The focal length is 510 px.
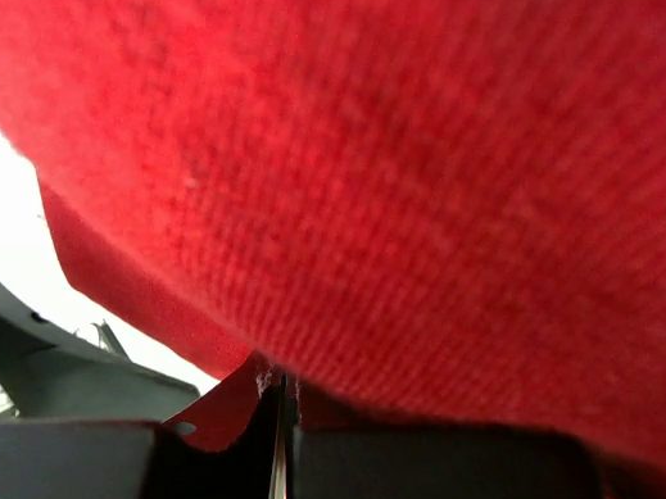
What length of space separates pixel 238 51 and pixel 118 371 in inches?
7.78

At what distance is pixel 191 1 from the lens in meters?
0.052

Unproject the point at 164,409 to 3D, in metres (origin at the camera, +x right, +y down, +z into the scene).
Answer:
(-0.076, 0.073, 0.224)

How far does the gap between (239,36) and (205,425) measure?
0.053 meters

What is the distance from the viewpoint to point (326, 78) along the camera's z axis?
5.2 cm

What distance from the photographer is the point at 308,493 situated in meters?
0.031

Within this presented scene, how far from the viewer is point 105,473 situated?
31 mm

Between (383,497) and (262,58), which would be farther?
(262,58)

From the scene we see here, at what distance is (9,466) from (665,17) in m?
0.060

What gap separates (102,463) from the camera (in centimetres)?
3.1

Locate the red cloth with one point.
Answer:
(411, 145)

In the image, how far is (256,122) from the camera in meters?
0.056

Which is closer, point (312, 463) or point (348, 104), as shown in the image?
point (312, 463)

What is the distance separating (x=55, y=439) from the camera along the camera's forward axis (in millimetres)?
33

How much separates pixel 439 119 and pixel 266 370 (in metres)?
0.067

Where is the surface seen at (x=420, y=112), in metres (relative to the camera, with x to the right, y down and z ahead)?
(0.009, -0.014, 0.052)

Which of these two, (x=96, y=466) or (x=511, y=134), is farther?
(x=511, y=134)

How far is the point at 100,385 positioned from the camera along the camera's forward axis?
0.215 meters
